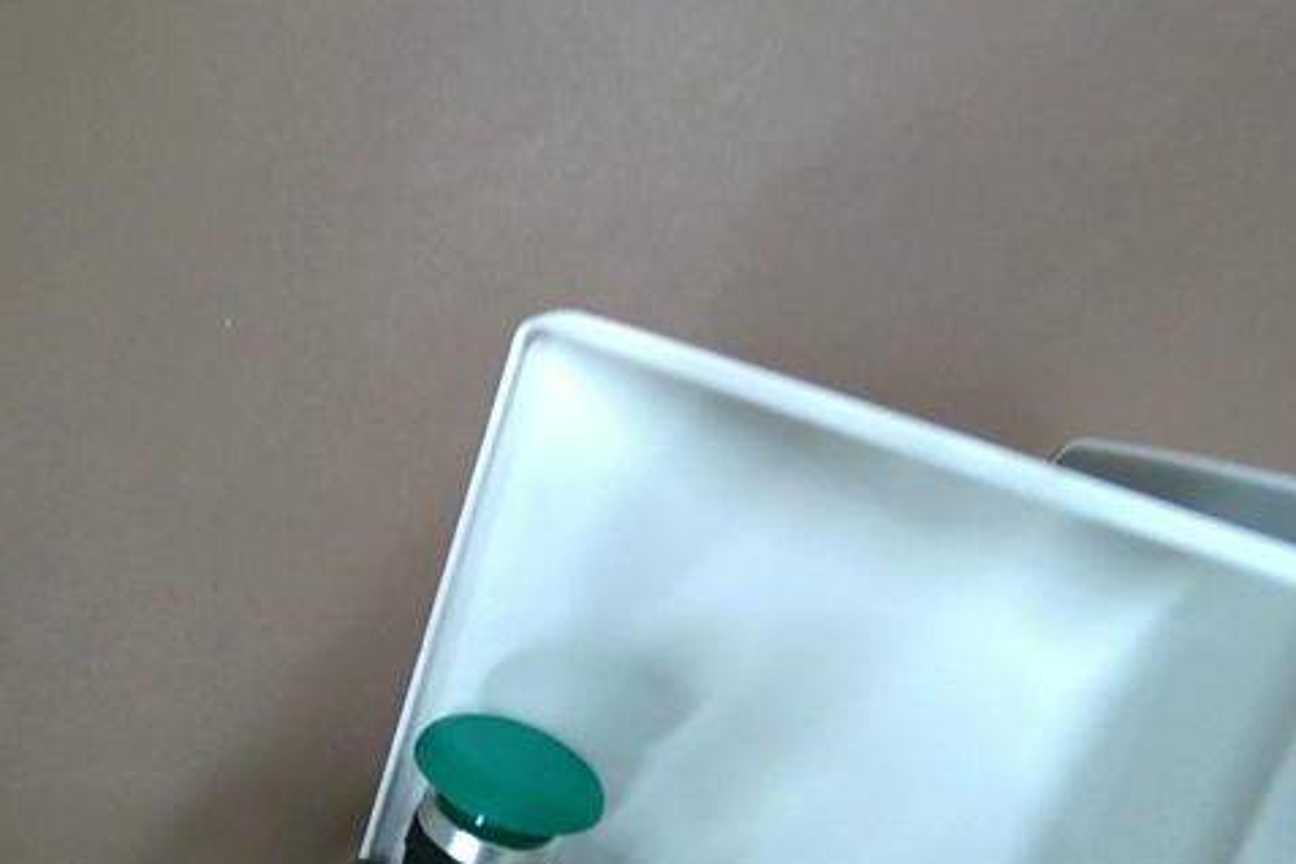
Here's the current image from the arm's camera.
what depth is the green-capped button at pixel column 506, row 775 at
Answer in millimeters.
About 204 millimeters.
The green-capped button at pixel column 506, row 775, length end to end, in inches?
About 1.5 inches.
